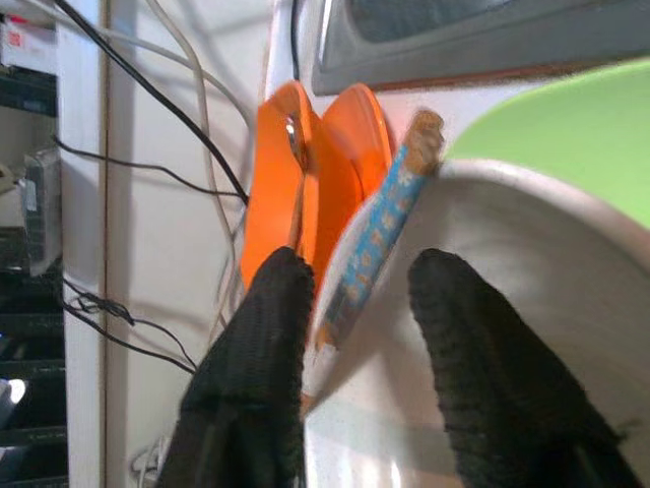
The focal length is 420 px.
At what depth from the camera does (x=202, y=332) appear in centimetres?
56.9

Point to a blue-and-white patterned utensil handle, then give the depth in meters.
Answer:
(374, 245), 0.104 meters

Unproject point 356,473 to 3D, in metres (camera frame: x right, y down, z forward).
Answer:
(0.012, 0.096, 0.173)

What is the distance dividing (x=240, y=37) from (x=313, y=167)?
1.023 ft

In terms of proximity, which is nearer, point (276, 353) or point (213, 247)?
point (276, 353)

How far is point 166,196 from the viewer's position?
0.485m

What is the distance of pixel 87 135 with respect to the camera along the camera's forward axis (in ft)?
1.366

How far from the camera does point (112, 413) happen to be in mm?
560

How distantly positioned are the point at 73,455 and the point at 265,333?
2.118 ft

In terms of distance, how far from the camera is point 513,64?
170 mm

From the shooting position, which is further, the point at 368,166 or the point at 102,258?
the point at 102,258

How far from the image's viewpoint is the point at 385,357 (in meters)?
0.162

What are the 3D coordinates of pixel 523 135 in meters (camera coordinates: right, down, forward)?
(0.069, -0.039, 0.145)

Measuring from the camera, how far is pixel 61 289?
474 mm

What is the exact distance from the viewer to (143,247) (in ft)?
1.640

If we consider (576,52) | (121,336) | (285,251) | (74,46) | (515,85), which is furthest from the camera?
(121,336)

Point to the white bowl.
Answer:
(527, 265)

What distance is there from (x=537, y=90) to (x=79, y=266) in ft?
1.576

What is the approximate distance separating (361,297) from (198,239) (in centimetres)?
43.7
